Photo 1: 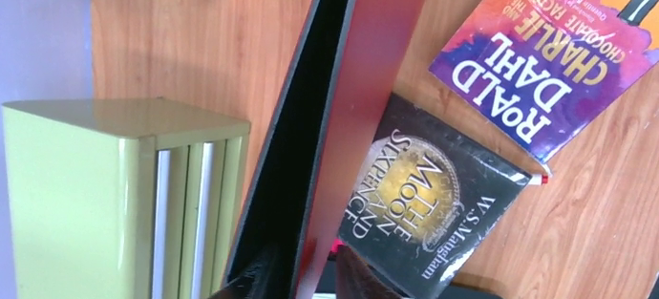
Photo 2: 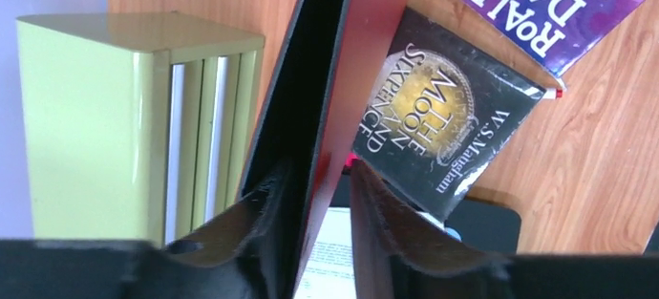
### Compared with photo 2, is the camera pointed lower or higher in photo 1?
higher

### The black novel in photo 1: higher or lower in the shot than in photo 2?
lower

